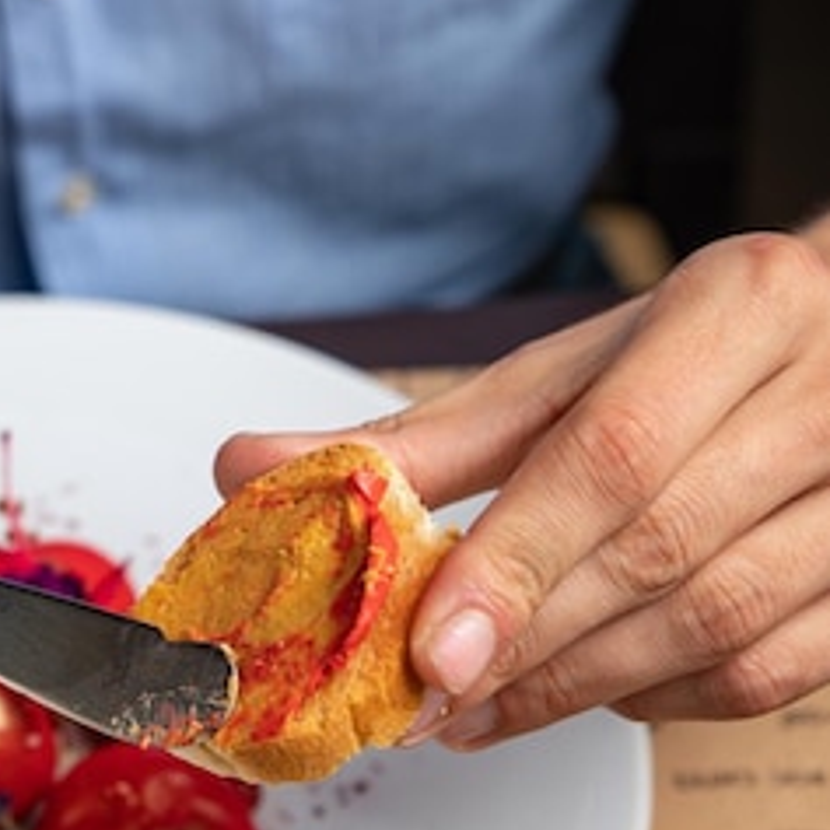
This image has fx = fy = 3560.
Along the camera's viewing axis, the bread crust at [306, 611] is 25 inches out.
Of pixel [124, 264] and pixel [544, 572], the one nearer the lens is pixel [544, 572].
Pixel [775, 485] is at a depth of 27 inches.
